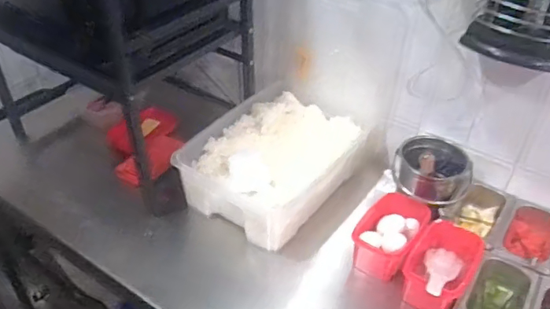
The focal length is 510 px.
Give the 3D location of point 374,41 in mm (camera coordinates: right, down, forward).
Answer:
(209, -237, 1066)

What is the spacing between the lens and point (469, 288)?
0.842m

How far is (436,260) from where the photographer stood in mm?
957

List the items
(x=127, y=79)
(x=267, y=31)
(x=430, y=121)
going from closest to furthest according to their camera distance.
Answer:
(x=127, y=79) → (x=430, y=121) → (x=267, y=31)

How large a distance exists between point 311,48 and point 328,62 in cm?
5.2

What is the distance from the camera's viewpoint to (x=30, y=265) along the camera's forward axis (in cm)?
152.4

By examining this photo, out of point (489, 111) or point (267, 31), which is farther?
point (267, 31)

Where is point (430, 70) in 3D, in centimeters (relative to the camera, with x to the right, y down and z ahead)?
(30.5, -16.5, 99.9)

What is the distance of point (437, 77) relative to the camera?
0.998 meters

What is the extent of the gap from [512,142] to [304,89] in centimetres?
48.0

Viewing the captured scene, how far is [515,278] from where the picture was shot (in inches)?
35.15

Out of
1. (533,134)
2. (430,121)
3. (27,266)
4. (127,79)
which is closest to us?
(127,79)

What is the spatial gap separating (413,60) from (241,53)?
36.5 centimetres

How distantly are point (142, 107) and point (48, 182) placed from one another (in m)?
0.332

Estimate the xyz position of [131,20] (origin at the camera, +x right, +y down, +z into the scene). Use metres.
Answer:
(-0.243, -0.226, 0.861)

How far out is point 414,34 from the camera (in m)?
0.988

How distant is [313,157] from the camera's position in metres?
1.104

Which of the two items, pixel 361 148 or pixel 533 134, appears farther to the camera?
pixel 361 148

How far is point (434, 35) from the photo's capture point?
37.34 inches

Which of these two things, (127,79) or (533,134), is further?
(533,134)

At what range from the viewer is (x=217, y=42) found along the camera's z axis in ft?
3.473

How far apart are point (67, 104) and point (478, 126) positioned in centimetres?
100.7

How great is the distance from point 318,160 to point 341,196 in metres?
0.106
